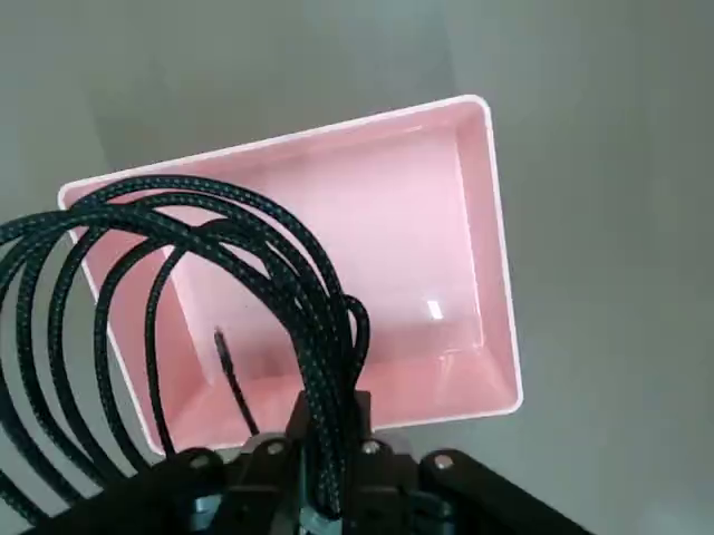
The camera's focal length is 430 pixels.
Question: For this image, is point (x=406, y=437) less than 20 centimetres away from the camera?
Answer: No

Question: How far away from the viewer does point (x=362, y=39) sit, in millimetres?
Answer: 366

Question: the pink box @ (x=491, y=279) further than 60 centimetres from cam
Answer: No

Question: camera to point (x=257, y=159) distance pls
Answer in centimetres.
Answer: 36

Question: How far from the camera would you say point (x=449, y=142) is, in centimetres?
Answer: 38

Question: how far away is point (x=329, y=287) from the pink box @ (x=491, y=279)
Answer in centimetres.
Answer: 22

